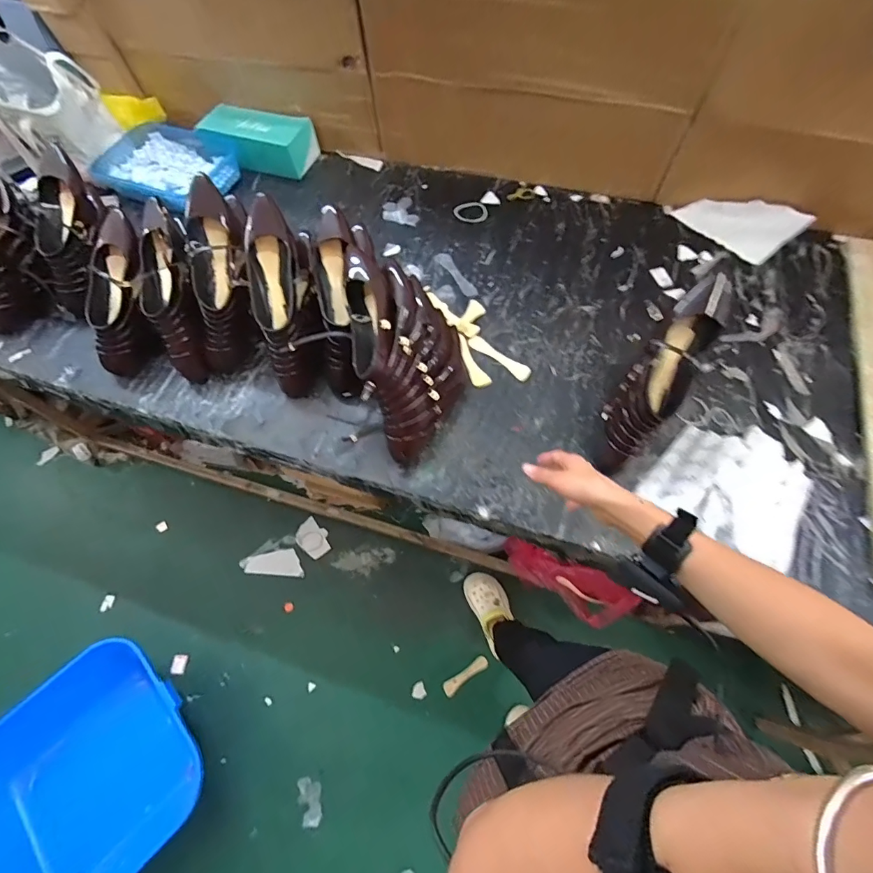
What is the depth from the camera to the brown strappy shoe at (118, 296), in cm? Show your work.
Edge pixels: (107, 210), (139, 373)
True size parallel to the image plane ~ 33.2 cm
Size in pixels = sqrt((139 - 107)**2 + (373 - 210)**2) = 166 px
Focal length ~ 420 px
Depth = focal length * true size / size in pixels = 420 * 33.2 / 166 = 84.0 cm
